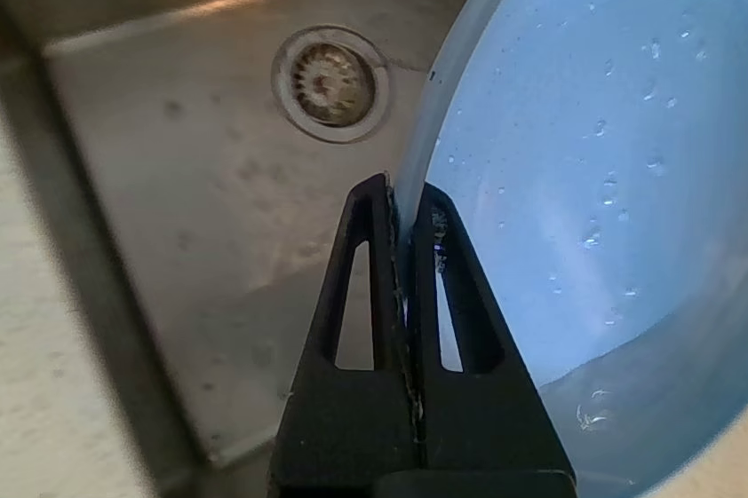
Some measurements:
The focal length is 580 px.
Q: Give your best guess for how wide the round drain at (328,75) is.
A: Just about 119 millimeters.
